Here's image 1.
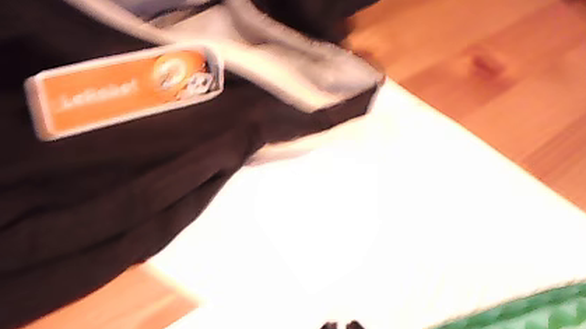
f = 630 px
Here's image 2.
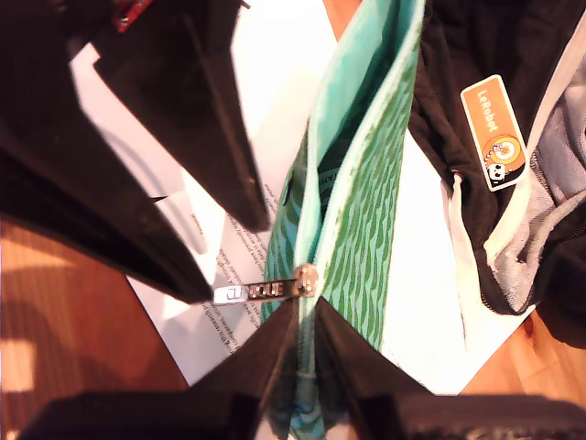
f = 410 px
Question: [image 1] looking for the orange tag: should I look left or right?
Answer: left

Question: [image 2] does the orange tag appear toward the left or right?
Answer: right

